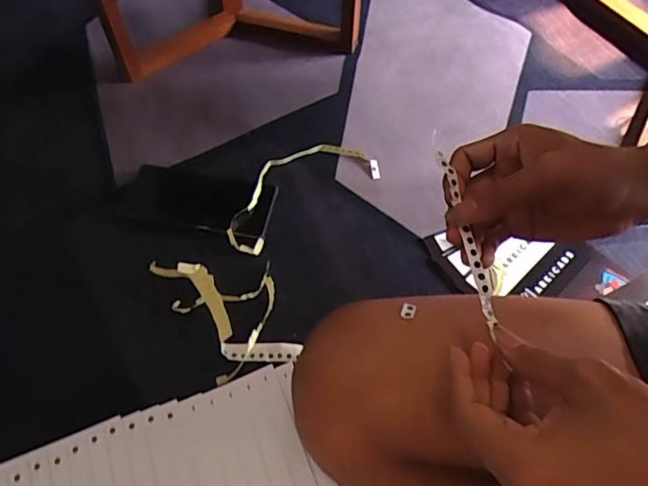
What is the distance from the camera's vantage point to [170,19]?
950 millimetres

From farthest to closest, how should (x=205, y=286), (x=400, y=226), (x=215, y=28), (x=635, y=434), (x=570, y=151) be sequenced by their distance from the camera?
1. (x=215, y=28)
2. (x=400, y=226)
3. (x=205, y=286)
4. (x=570, y=151)
5. (x=635, y=434)

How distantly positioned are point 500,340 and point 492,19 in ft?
2.110

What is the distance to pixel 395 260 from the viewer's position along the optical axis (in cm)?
53.6

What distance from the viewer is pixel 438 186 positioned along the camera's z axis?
1.939 ft

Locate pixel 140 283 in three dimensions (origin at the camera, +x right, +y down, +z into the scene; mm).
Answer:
(-193, 42, 528)

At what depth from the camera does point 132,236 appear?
571mm

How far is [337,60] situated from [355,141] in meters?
0.188

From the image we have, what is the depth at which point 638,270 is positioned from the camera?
536 mm

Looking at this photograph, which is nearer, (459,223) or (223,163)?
(459,223)

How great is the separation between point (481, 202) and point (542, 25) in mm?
589

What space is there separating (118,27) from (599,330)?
0.692 meters

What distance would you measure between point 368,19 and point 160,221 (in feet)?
1.482

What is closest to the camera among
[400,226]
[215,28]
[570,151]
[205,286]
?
[570,151]

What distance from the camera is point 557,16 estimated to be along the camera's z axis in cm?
78.3

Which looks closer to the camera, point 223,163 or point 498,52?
point 223,163

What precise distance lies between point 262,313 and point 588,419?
32.3cm

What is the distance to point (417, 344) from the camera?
345mm

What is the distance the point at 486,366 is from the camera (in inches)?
12.12

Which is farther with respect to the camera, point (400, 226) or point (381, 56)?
point (381, 56)

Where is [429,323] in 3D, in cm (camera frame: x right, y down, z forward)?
(7.5, 5.7, 35.6)

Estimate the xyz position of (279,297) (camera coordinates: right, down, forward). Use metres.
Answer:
(-0.046, 0.055, 0.513)

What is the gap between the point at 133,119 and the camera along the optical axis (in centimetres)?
68.3
